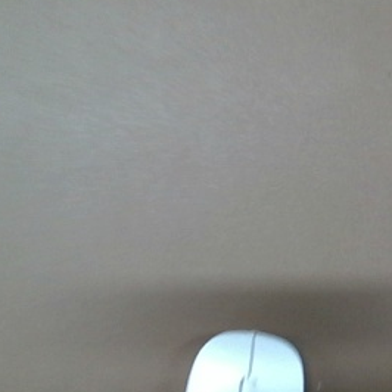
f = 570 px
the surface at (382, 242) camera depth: 29 cm.
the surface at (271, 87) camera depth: 29 cm.
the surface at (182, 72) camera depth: 29 cm.
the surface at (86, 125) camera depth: 29 cm.
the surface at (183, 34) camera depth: 29 cm.
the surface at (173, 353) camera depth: 29 cm.
